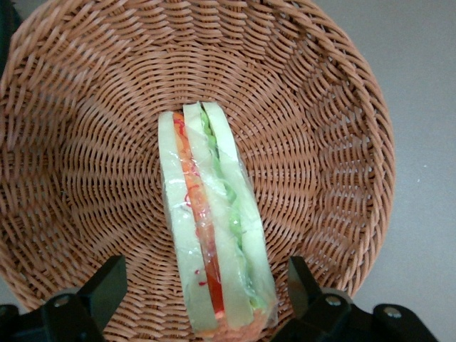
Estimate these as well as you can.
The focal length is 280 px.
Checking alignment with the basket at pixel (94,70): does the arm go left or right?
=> Left
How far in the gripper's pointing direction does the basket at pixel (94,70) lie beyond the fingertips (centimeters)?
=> 7.5 centimeters
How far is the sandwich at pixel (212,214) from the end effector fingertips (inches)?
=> 1.3 inches
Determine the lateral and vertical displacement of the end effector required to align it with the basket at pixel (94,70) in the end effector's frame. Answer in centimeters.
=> 9.4 centimeters left; 12.4 centimeters up
